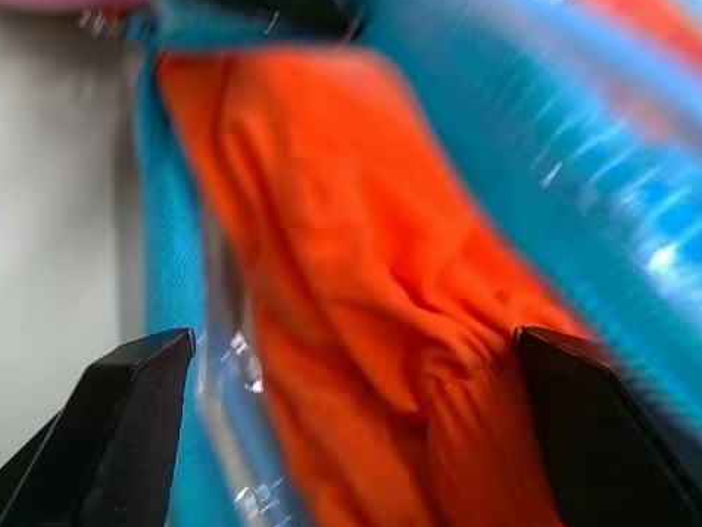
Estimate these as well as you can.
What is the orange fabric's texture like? Wrinkled, with gathered folds
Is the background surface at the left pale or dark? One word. Pale
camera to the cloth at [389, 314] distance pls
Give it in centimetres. 9.7 cm
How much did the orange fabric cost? The photo doesn't show what the orange fabric cost.
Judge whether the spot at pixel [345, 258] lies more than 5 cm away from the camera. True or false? true
